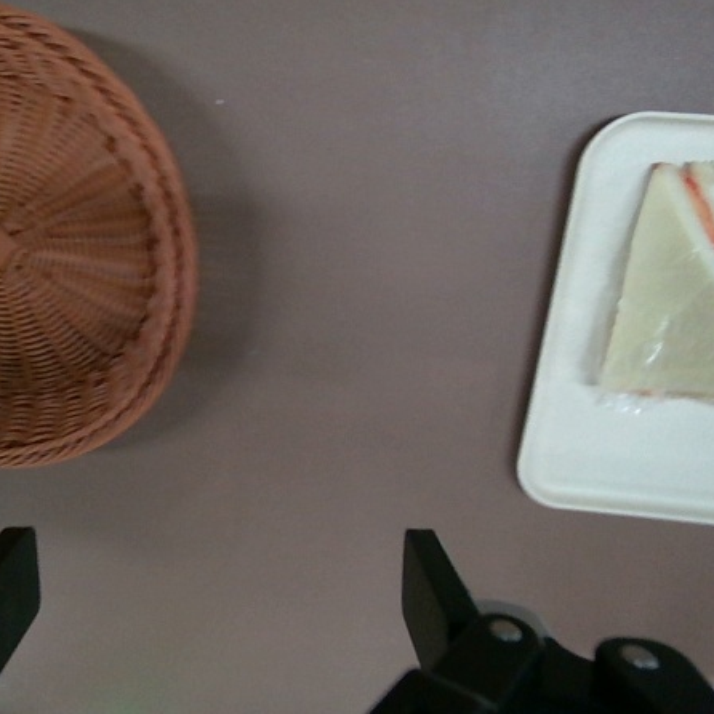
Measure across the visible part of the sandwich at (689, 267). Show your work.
Physical size ~ 14.9 cm
Endpoints: (689, 164), (689, 396)
Size in the image = 396 - 164 = 232 px
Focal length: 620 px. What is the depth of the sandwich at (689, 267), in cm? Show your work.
Distance = focal length * physical size / size in the image = 620 * 14.9 / 232 = 39.8 cm
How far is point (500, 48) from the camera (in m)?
0.362
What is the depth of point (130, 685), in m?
0.551
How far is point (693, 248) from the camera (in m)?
0.379
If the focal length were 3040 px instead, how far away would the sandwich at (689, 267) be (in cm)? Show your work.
Distance = focal length * physical size / size in the image = 3040 * 14.9 / 232 = 195.2 cm
